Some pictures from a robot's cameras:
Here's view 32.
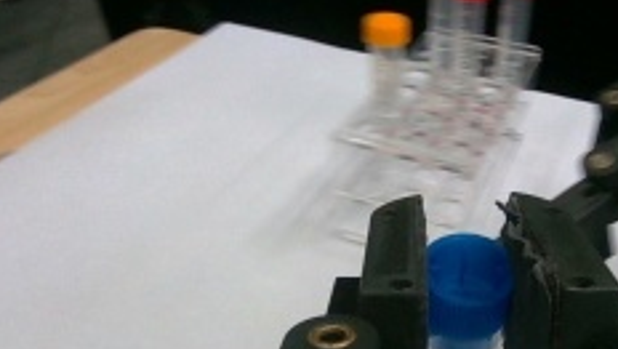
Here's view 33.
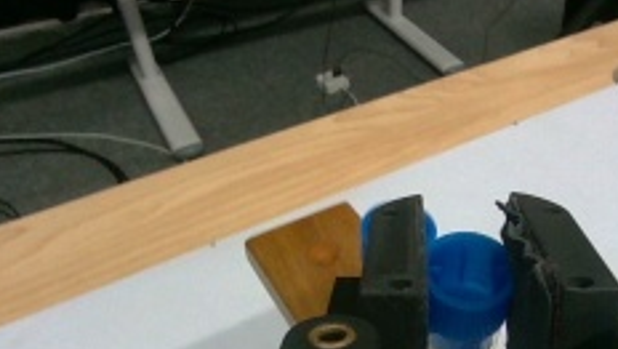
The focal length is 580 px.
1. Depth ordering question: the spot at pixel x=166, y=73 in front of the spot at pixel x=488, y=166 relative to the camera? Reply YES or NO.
NO.
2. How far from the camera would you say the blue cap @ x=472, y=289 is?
8.9 cm.
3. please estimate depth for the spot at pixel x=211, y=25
190.1 cm.
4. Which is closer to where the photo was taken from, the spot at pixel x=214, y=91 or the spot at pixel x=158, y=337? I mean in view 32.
The spot at pixel x=158, y=337.
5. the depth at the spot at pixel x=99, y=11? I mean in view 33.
201.2 cm.
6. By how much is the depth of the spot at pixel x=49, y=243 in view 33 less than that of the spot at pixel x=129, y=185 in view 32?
6.7 cm.
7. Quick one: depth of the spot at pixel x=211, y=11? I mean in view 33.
196.4 cm.
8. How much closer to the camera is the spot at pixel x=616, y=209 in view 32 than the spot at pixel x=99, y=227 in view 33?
20.7 cm.
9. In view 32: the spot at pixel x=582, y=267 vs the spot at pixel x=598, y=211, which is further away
The spot at pixel x=598, y=211.
